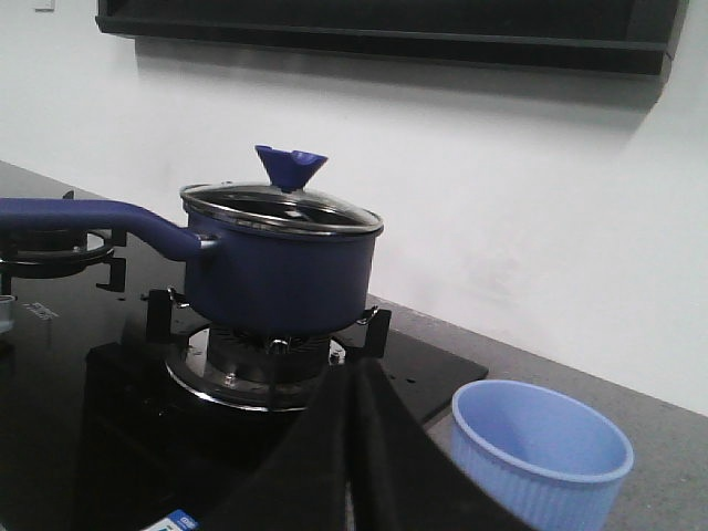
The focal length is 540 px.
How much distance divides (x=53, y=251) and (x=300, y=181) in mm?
411

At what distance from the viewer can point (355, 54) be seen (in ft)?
2.123

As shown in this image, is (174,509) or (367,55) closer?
(174,509)

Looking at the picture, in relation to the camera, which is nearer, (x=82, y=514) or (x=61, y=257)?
(x=82, y=514)

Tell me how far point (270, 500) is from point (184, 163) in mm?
956

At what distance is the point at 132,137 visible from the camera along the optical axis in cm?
103.5

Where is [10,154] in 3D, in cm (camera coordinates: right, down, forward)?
(-84.6, -24.2, 132.9)

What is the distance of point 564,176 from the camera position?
0.576 meters

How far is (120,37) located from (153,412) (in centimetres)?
86.3

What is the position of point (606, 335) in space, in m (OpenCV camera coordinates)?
(0.262, 0.086, 0.574)

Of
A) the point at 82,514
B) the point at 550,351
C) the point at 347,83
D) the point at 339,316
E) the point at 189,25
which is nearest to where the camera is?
the point at 82,514

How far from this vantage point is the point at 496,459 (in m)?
0.237

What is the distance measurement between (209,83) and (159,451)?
2.234ft

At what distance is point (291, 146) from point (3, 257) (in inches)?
15.36

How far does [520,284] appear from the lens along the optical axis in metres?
0.620

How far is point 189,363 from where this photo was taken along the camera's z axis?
1.479 feet

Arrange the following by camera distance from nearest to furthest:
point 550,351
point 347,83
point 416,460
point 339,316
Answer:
point 416,460, point 339,316, point 550,351, point 347,83

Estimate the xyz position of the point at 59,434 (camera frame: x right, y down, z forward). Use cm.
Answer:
(-19.5, 11.8, 35.7)

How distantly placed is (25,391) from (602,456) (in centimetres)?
38.5

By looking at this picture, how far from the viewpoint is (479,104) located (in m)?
0.622

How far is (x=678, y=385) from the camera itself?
542 millimetres

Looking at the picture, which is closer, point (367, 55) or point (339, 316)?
point (339, 316)

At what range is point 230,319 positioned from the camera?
0.408 meters
